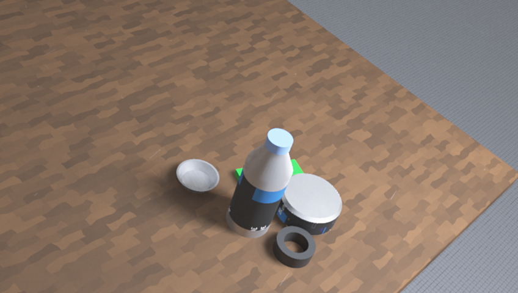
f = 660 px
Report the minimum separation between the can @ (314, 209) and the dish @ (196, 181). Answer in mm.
79

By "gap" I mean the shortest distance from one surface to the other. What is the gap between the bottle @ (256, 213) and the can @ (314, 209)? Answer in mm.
12

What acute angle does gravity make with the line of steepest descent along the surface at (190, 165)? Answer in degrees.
31

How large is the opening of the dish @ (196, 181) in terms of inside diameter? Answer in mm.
52

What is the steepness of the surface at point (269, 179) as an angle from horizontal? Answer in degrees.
63

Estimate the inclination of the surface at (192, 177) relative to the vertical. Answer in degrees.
90

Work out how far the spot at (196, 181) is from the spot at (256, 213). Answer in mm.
115

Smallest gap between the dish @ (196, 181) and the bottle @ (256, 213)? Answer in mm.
30

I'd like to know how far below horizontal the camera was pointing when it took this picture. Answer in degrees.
42

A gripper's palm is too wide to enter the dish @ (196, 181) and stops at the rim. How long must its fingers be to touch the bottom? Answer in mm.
11

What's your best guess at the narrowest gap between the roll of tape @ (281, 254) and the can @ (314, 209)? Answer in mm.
4

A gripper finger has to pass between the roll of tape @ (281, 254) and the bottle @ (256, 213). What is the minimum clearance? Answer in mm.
16

